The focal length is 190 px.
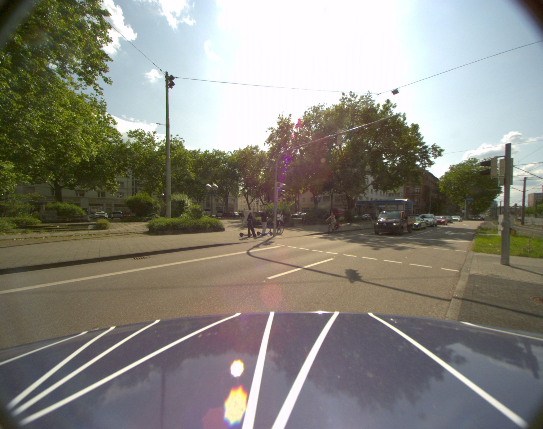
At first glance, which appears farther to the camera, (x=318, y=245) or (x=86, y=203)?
(x=86, y=203)

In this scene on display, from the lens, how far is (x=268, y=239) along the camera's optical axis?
40.4 feet

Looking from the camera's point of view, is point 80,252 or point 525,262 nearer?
point 525,262

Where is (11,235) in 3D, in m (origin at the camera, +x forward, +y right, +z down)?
(11.21, -15.33, 1.08)

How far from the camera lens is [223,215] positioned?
5352 centimetres

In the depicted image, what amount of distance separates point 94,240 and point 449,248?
1836 centimetres

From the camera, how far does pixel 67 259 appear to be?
6.68 metres

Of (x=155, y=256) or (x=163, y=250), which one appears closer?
(x=155, y=256)

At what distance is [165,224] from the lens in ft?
40.7

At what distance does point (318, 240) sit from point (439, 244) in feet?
21.3

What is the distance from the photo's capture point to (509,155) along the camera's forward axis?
5.41 meters

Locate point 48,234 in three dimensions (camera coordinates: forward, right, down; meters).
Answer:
(12.16, -14.31, 1.11)

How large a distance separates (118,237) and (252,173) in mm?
40848

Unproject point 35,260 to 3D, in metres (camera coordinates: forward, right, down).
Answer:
(6.44, -8.00, 1.48)

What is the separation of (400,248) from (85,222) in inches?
1220

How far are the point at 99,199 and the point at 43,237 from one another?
49.3 metres

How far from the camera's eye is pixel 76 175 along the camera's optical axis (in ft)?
112

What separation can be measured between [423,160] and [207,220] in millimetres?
31448

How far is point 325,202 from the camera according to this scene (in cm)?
5850

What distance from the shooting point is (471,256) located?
739cm

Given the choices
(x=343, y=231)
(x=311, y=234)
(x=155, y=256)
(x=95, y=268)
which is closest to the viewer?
(x=95, y=268)

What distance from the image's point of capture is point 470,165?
62.3 meters

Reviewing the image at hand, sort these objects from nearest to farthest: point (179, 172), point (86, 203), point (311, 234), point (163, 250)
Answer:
point (163, 250) → point (311, 234) → point (179, 172) → point (86, 203)
